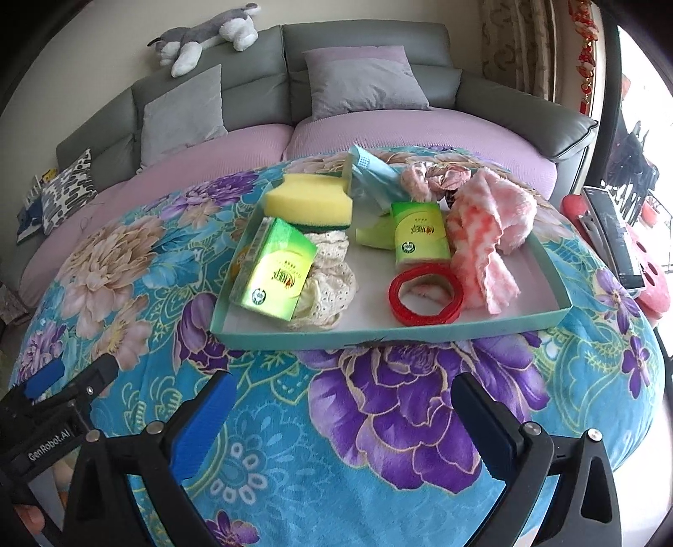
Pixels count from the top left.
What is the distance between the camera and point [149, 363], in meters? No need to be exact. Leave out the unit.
0.19

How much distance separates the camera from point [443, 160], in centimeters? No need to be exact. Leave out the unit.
38

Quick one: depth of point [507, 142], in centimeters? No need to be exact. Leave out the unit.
51

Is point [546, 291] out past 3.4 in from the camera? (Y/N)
Y.

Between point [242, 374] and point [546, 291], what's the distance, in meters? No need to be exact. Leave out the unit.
0.27

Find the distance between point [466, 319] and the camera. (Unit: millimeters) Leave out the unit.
186

